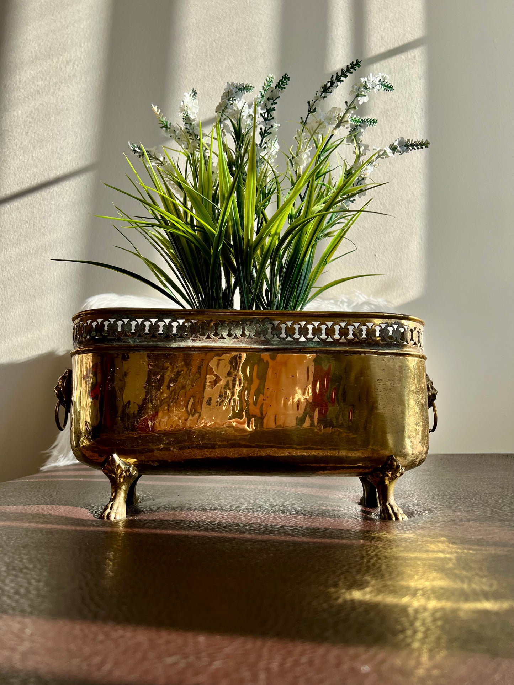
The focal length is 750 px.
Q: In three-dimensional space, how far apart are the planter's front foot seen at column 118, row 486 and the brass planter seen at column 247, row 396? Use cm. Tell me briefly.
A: I'd say 12.6 cm.
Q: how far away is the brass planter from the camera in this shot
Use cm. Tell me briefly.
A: About 59.0 cm from the camera.
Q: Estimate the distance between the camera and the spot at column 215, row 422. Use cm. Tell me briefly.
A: Looks like 58.5 cm.
